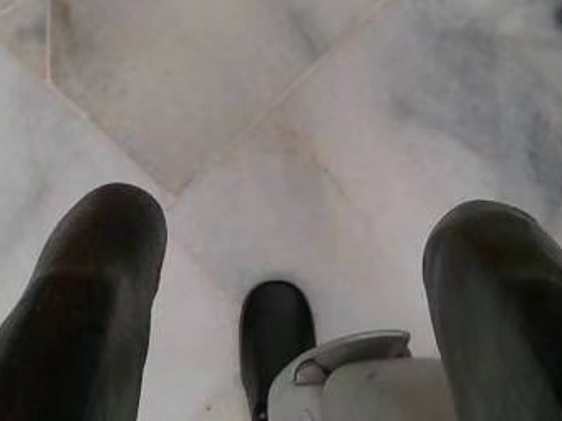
[request] Determine whether the spot at 125,19 is positioned at a distance of less than 60 in from the camera.
a: No b: Yes
[reply] b: Yes
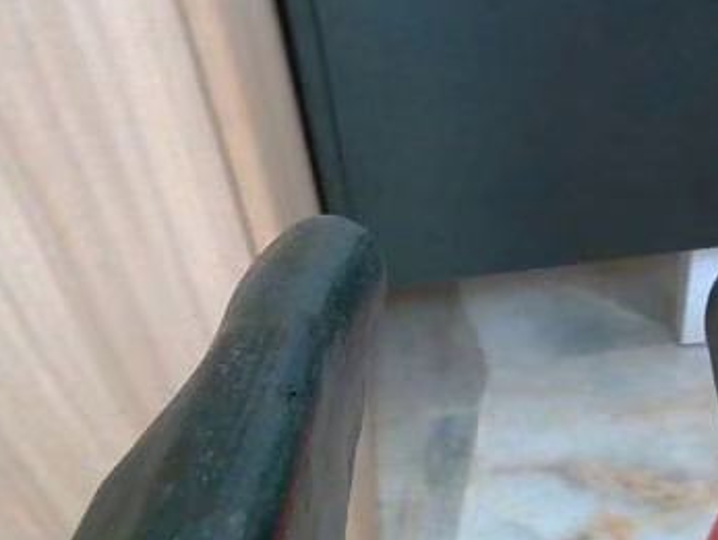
[request] Determine whether the spot at 147,152 is positioned at a distance of less than 7 in from the camera.
a: Yes b: No
[reply] b: No
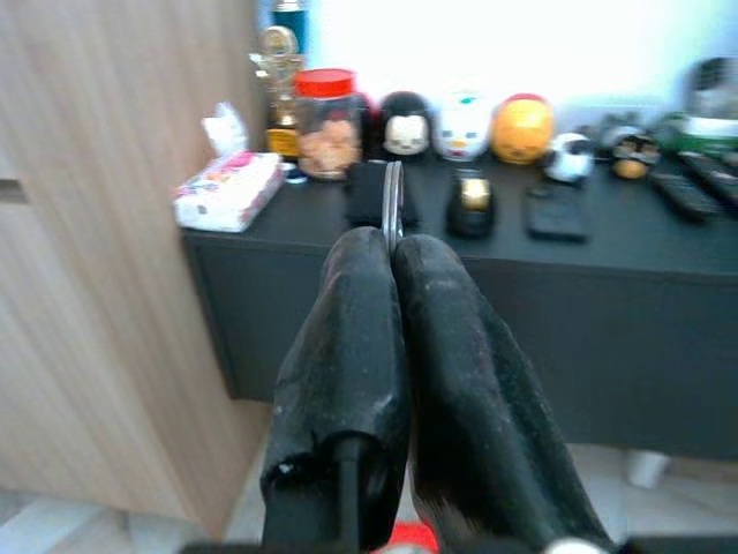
[request] Determine whether the spot at 160,353 is positioned at a distance of less than 60 in from the camera.
a: No b: Yes
[reply] b: Yes
